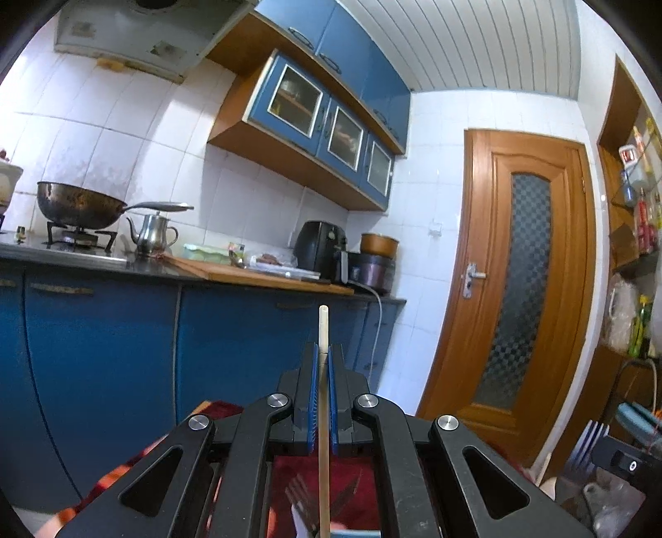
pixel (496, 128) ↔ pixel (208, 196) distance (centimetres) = 172
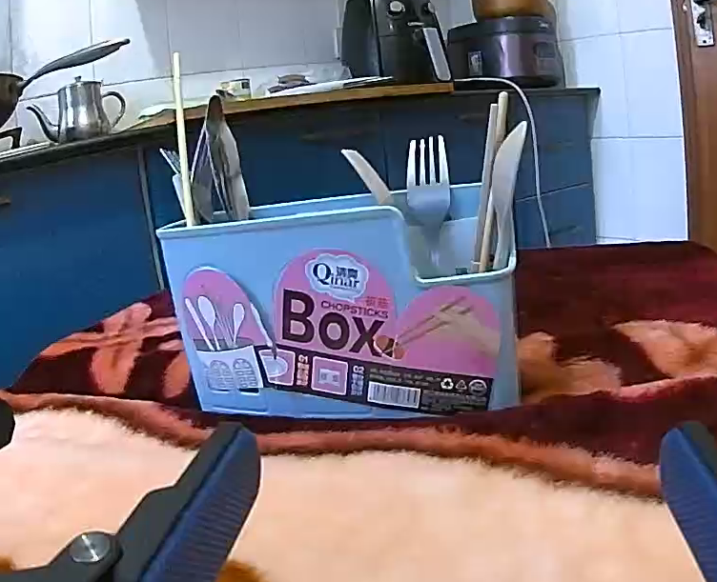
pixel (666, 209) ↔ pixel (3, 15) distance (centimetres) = 175
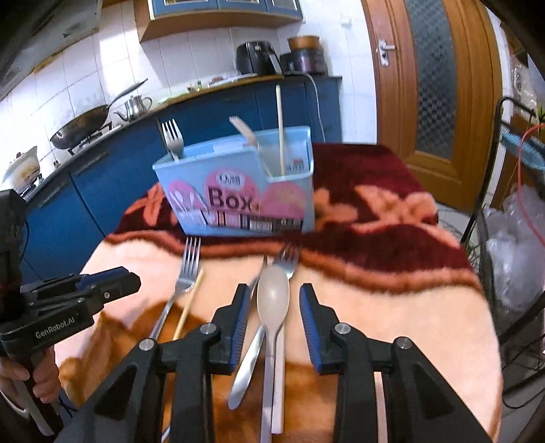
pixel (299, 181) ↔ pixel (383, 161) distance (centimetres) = 26
